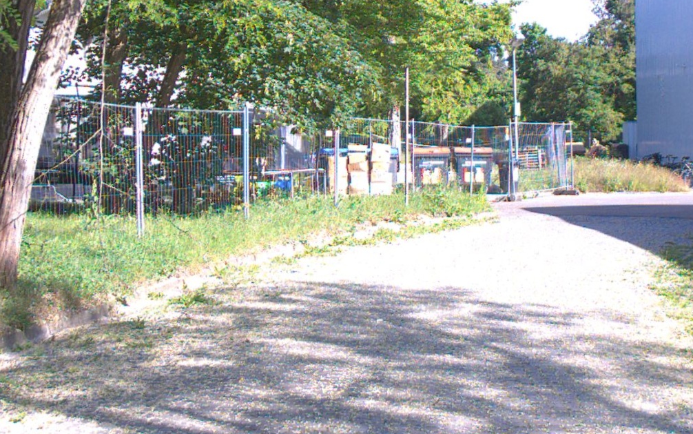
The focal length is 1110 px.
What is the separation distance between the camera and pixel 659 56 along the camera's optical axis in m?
75.2

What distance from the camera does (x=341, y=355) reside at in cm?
830

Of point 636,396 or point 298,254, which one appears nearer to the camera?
point 636,396

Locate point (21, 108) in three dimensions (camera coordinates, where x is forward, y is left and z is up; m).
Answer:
(9.41, 2.77, 0.88)

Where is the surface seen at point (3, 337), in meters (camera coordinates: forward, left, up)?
(8.83, 2.70, -0.91)

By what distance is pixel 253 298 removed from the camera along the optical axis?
453 inches

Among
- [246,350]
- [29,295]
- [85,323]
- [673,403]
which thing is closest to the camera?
[673,403]

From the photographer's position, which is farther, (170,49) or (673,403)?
(170,49)

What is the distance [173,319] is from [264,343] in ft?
5.36

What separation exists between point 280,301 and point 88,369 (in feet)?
11.4

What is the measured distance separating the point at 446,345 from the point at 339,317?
66.8 inches

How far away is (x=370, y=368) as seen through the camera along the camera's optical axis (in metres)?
7.86

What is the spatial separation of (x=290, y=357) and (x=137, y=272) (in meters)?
4.14

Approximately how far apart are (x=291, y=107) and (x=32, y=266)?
7.34 m

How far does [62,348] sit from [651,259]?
894 centimetres

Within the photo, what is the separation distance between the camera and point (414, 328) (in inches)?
376

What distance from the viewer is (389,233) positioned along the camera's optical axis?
20247 millimetres

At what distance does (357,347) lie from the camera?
8.74 metres

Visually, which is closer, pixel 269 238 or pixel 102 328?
pixel 102 328

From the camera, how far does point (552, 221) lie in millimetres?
22070

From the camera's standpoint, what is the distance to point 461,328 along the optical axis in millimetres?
9509

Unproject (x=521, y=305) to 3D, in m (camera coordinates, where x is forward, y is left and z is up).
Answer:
(10.77, -1.68, -0.80)

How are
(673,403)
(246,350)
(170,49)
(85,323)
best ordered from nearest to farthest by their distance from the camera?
(673,403)
(246,350)
(85,323)
(170,49)
